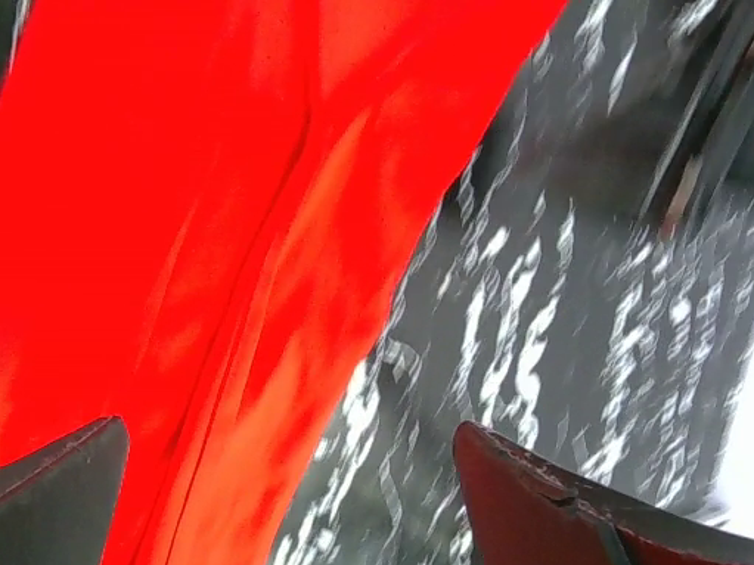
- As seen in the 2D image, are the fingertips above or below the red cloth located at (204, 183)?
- Below.
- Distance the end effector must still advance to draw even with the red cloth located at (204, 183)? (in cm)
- Approximately 17.3 cm.
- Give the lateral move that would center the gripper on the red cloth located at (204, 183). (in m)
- Left: 0.046 m.
